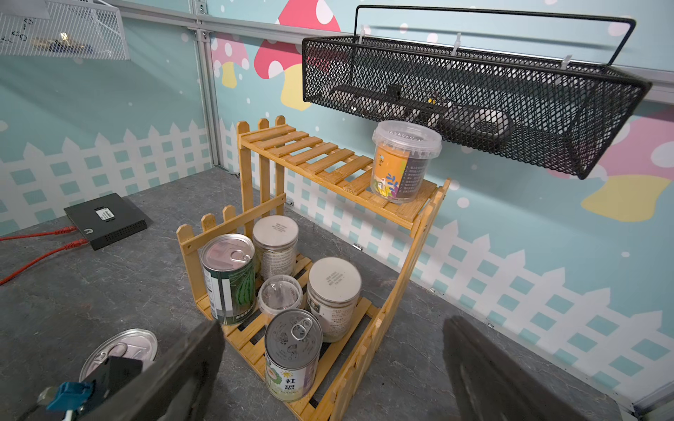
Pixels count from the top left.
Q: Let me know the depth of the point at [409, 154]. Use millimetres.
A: 225 mm
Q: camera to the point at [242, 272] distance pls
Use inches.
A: 13.6 in
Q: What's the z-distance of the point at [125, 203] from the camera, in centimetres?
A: 59.3 cm
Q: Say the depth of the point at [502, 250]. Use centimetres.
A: 46.2 cm
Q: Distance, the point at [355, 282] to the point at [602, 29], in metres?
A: 0.454 m
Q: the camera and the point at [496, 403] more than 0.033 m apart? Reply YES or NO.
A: YES
